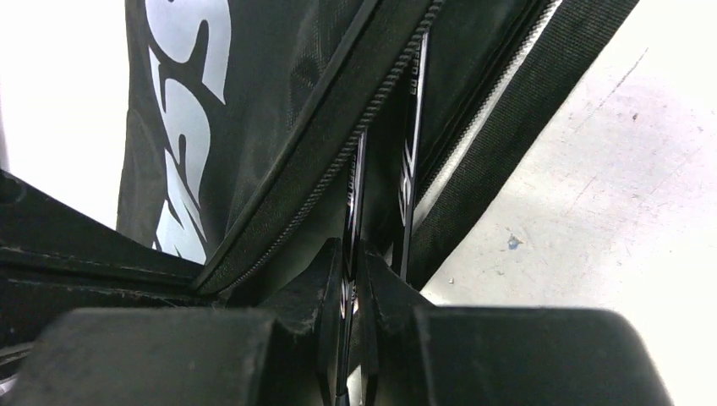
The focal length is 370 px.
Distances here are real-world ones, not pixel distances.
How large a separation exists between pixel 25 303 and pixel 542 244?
5.83 inches

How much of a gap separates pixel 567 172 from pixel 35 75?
33.7cm

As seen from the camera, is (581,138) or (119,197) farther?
(119,197)

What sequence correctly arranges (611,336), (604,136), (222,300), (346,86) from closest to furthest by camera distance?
(611,336), (346,86), (604,136), (222,300)

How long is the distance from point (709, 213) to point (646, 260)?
0.021 metres

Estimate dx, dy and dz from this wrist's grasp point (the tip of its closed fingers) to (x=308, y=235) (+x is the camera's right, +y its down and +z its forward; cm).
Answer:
(-1.7, -0.4, 0.8)

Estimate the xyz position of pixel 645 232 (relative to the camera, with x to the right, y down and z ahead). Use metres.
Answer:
(0.091, 0.009, 0.114)

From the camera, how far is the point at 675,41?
0.325 feet

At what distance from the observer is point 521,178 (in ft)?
0.416

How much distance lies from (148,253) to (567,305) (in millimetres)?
143

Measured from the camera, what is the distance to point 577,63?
0.362 feet

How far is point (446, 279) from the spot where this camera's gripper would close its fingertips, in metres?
0.042

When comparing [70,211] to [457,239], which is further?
[457,239]

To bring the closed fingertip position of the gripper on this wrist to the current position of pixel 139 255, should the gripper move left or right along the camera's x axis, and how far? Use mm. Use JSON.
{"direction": "left", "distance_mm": 62}

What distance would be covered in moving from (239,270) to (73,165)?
9.00 inches

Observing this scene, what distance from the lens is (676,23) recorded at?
0.321 feet

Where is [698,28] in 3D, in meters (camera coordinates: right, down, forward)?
(0.091, -0.046, 0.096)

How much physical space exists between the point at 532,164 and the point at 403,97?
0.049 meters

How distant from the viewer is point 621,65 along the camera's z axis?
106 millimetres

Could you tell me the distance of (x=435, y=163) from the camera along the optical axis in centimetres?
13.9

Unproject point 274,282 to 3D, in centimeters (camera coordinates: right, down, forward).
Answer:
(-3.7, 3.6, 16.6)

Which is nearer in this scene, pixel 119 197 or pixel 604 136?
pixel 604 136

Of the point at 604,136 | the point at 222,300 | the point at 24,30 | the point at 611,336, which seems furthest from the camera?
the point at 24,30

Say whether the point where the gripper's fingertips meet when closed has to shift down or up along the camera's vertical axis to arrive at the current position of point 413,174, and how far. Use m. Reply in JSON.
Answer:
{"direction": "up", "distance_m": 0.028}

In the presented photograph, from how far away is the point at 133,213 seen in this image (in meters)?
0.239

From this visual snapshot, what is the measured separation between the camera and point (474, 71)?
0.123 m

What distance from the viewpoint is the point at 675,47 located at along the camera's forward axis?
0.099 m
